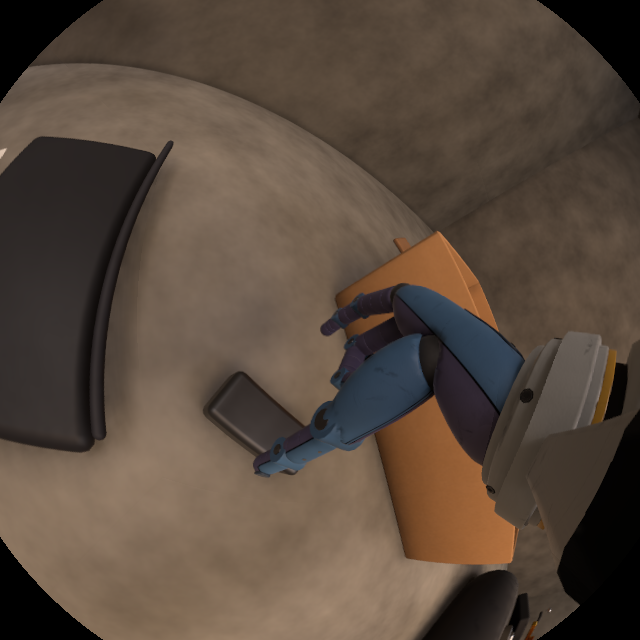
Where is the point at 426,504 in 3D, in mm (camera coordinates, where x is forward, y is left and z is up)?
(269, -175, -302)

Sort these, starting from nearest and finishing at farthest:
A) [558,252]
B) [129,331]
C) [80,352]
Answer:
[80,352], [129,331], [558,252]

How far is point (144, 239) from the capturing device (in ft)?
0.725

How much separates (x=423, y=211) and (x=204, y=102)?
5.557ft

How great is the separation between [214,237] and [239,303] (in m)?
0.109

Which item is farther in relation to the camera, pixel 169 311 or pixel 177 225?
pixel 177 225

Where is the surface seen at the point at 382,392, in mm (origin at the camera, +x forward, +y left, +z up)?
(83, -24, -27)

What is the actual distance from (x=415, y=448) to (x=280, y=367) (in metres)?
0.239

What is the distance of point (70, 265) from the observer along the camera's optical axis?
0.123 m

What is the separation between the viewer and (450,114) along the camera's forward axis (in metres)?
0.750

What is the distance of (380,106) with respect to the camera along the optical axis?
0.726 m

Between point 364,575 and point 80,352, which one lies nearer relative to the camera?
point 80,352

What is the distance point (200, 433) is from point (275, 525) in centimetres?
14.1

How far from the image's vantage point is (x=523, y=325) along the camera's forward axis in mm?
1408

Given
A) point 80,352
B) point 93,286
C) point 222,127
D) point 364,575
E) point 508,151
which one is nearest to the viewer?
point 80,352

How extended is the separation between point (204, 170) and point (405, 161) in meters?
1.239

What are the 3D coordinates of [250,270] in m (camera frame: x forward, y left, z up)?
(0.322, 0.100, 0.072)

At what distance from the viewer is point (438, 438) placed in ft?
0.902

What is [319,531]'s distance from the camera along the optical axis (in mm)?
218

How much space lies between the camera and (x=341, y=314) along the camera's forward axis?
0.202m

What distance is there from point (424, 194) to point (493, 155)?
651mm

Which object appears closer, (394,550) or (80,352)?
(80,352)

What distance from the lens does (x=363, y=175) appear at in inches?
40.82
